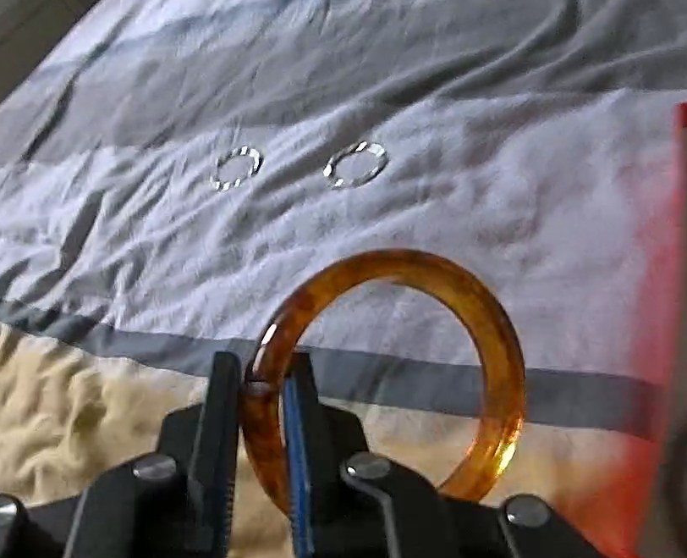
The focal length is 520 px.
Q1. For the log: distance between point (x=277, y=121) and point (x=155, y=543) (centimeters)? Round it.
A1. My estimate is 35 centimeters.

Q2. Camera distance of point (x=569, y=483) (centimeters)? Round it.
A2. 17 centimeters or so.

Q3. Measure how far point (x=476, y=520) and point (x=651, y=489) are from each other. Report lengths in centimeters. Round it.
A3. 14 centimeters or so.

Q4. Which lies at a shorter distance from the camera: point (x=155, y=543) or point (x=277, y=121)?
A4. Point (x=155, y=543) is nearer.

